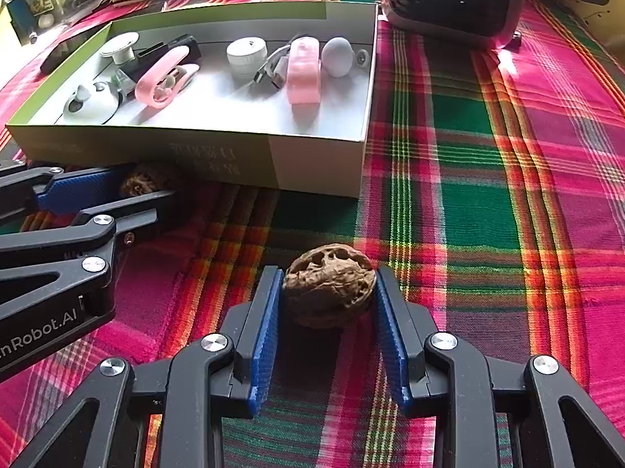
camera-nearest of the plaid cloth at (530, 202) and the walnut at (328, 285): The walnut
